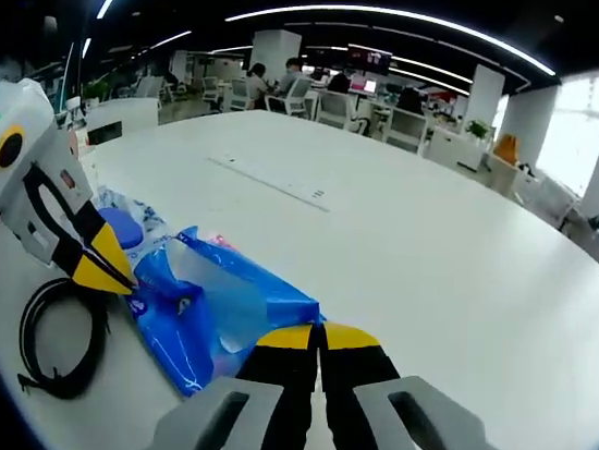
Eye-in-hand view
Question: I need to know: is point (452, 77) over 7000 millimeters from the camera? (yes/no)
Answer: No.

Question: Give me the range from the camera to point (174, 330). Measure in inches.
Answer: 4.6 inches.

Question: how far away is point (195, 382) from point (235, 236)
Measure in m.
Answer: Looks like 0.180 meters.

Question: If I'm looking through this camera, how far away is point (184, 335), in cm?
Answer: Point (184, 335) sits about 11.4 centimeters away.

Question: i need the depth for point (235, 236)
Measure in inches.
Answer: Roughly 10.4 inches from the viewpoint.

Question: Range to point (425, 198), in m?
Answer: 0.433 meters from the camera.

